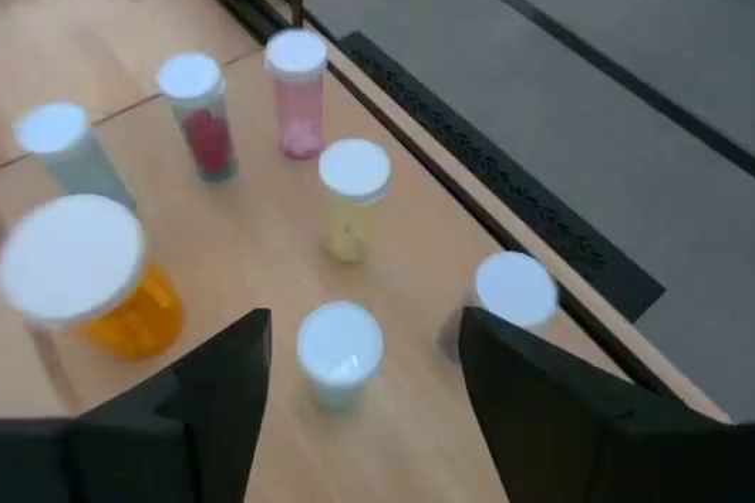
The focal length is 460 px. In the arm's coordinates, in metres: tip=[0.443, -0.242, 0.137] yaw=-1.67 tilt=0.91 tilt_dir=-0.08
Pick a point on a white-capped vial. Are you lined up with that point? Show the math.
White-capped vial: at (54, 131)
Spot straight below the gripper: (361, 367)
Offset right in the picture ≈ -0.115 m
Offset up in the picture ≈ 0.090 m
Picture right, in the arm's axes = (cos(yaw), sin(yaw)) = (cos(-1.67), sin(-1.67)) = (-0.099, -0.995)
Picture up, in the arm's axes = (-sin(yaw), cos(yaw)) = (0.995, -0.099)
Move = offset right × picture right + offset up × picture up = -0.115 × (-0.099, -0.995) + 0.090 × (0.995, -0.099) = (0.101, 0.106) m
Target = tip + move = (0.443, -0.242) + (0.101, 0.106) = (0.544, -0.136) m
Length of the move = √(0.101² + 0.106²) = 0.146 m
Lined up (within 0.02 m)? 0.146 ≥ 0.02, so no
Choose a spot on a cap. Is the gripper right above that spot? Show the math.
Cap: at (70, 266)
Spot straight below the gripper: (361, 367)
Offset right in the picture ≈ -0.091 m
Offset up in the picture ≈ 0.030 m
Picture right, in the arm's axes = (cos(yaw), sin(yaw)) = (cos(-1.67), sin(-1.67)) = (-0.099, -0.995)
Picture up, in the arm's axes = (-sin(yaw), cos(yaw)) = (0.995, -0.099)
Move = offset right × picture right + offset up × picture up = -0.091 × (-0.099, -0.995) + 0.030 × (0.995, -0.099) = (0.039, 0.088) m
Target = tip + move = (0.443, -0.242) + (0.039, 0.088) = (0.482, -0.154) m
Length of the move = √(0.039² + 0.088²) = 0.096 m
Lined up (within 0.02 m)? 0.096 ≥ 0.02, so no
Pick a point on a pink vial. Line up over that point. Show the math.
Pink vial: at (297, 50)
Spot straight below the gripper: (361, 367)
Offset right in the picture ≈ -0.023 m
Offset up in the picture ≈ 0.137 m
Picture right, in the arm's axes = (cos(yaw), sin(yaw)) = (cos(-1.67), sin(-1.67)) = (-0.099, -0.995)
Picture up, in the arm's axes = (-sin(yaw), cos(yaw)) = (0.995, -0.099)
Move = offset right × picture right + offset up × picture up = -0.023 × (-0.099, -0.995) + 0.137 × (0.995, -0.099) = (0.139, 0.009) m
Target = tip + move = (0.443, -0.242) + (0.139, 0.009) = (0.582, -0.233) m
Length of the move = √(0.139² + 0.009²) = 0.139 m
Lined up already (within 0.02 m)? 0.139 ≥ 0.02, so no
